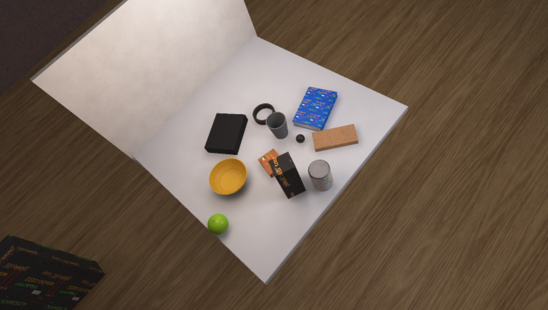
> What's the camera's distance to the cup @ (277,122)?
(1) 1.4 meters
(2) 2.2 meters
(1) 1.4 meters
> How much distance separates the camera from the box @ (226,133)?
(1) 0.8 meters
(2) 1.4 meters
(2) 1.4 meters
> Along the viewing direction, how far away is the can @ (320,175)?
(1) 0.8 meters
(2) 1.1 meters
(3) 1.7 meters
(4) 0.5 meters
(2) 1.1 meters
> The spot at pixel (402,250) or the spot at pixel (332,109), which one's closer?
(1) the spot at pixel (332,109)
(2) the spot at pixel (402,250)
(1) the spot at pixel (332,109)
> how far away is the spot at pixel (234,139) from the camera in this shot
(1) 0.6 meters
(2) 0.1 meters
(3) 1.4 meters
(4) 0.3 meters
(3) 1.4 meters
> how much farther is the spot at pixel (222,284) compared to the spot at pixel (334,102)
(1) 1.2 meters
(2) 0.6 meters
(2) 0.6 meters
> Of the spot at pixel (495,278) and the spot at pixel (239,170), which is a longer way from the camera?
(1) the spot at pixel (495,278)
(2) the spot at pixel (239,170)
(1) the spot at pixel (495,278)
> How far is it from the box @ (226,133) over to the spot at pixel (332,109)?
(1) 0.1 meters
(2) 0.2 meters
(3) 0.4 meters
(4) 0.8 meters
(3) 0.4 meters
